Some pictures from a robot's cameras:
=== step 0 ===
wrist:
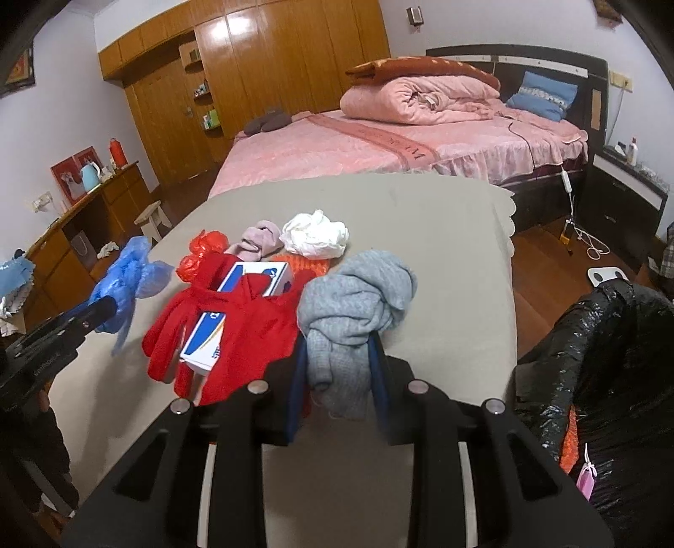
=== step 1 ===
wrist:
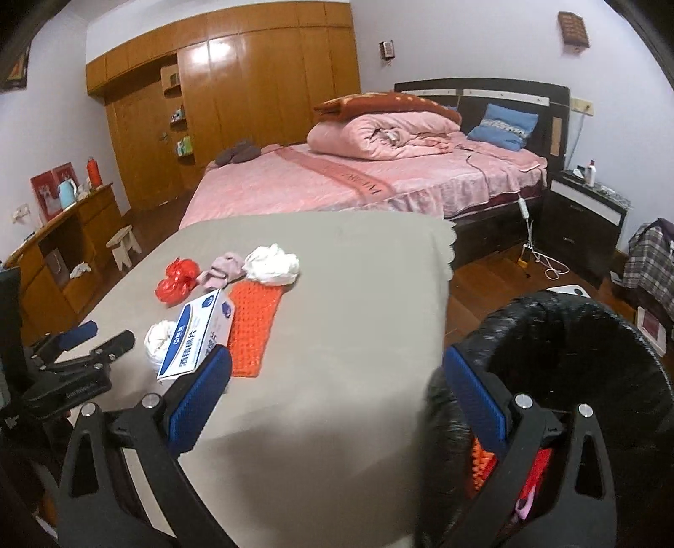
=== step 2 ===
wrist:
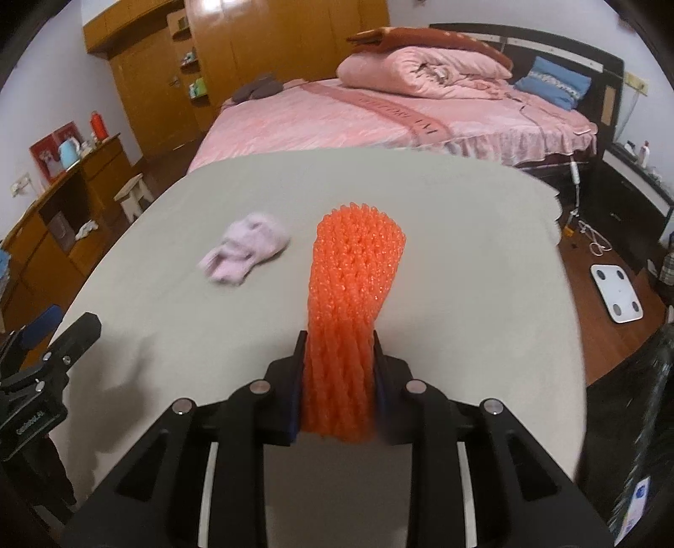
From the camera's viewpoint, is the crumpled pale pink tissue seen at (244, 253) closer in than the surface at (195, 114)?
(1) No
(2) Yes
(2) Yes
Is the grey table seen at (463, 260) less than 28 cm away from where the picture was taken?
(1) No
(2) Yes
(2) Yes
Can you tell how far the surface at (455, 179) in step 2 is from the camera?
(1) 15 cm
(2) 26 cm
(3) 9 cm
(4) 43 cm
(2) 26 cm
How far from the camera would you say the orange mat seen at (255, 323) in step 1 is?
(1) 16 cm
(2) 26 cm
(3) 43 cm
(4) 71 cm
(2) 26 cm
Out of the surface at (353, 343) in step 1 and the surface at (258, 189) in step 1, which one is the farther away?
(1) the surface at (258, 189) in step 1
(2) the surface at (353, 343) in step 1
(1) the surface at (258, 189) in step 1
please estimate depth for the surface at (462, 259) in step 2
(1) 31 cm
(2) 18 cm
(2) 18 cm
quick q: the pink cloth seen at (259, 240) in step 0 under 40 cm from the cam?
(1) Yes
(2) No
(1) Yes
